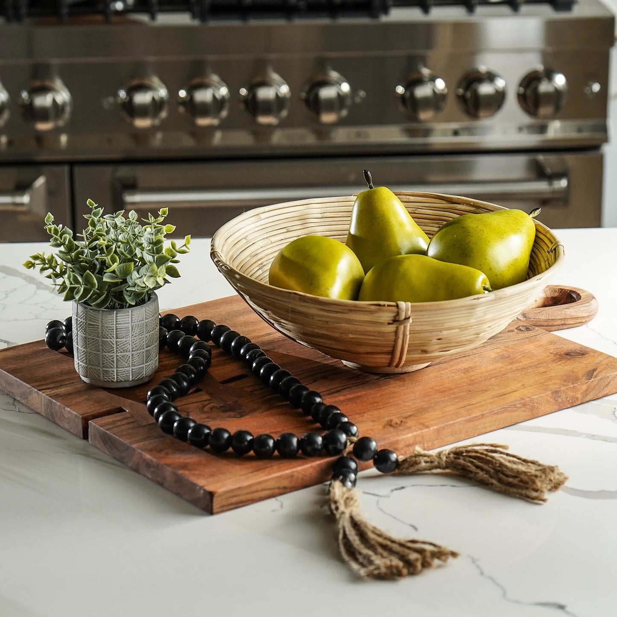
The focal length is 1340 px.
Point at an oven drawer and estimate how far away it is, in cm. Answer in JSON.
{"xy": [344, 177], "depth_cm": 216.8}
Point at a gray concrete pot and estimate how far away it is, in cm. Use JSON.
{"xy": [116, 343], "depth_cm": 112.1}
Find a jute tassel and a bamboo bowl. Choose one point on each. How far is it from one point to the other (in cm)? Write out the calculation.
Jute tassel: at (489, 469), depth ≈ 103.1 cm
Bamboo bowl: at (371, 321), depth ≈ 107.0 cm
Offset in the image plane ≈ 14.5 cm
Depth offset = 107.0 − 103.1 = 3.9 cm
Straight-line distance = √(offset in the image plane² + depth offset²) = √(14.5² + 3.9²) = 15.0 cm
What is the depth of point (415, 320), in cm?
107.2
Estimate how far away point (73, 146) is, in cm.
213.1
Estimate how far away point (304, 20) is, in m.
2.11
